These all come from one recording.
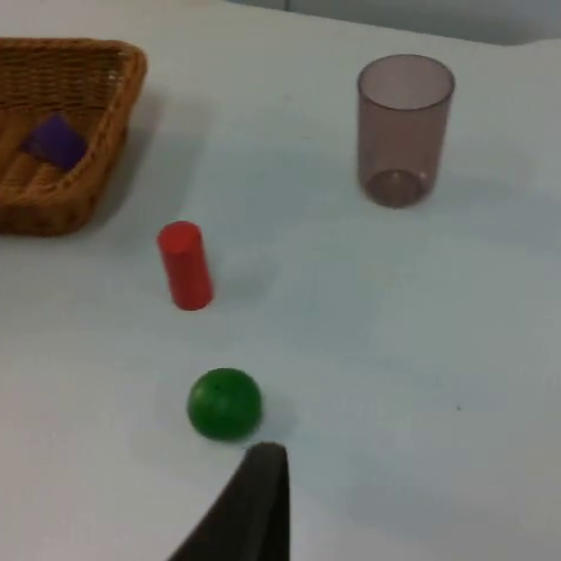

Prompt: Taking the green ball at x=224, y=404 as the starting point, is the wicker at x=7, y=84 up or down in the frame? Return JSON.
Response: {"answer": "up"}

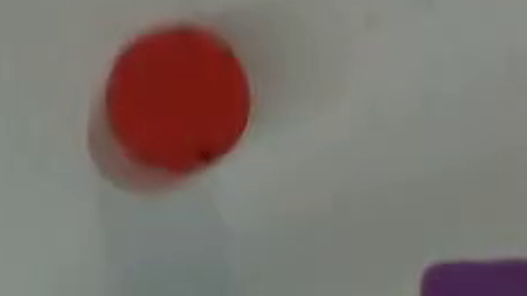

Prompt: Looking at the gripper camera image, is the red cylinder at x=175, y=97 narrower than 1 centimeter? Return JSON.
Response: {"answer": false}

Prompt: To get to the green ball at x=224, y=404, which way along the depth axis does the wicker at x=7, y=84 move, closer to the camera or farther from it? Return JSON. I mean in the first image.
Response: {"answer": "closer"}

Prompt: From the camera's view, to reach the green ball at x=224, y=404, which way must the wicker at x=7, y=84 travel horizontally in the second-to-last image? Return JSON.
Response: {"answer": "right"}

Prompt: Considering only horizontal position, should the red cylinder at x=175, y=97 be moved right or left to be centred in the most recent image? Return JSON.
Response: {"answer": "right"}

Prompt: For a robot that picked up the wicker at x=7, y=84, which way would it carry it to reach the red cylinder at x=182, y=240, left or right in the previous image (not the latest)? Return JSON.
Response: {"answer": "right"}

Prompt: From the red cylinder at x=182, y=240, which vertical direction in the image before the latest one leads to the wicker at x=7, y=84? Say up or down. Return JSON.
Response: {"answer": "up"}

